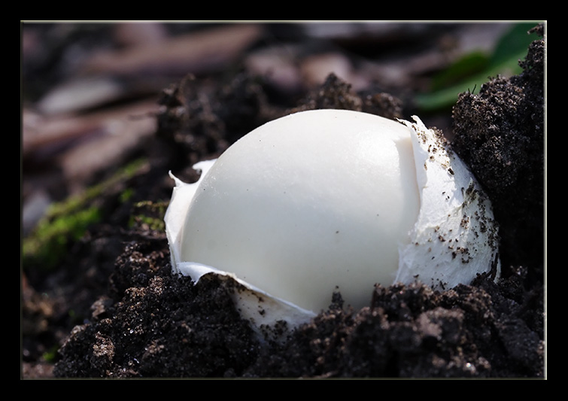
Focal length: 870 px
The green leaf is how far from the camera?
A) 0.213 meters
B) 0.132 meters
A
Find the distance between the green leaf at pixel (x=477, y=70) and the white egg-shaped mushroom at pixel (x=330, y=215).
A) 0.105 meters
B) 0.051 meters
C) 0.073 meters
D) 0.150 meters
A
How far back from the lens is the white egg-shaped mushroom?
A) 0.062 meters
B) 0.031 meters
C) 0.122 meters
C
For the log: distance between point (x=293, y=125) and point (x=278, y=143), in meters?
0.004 meters
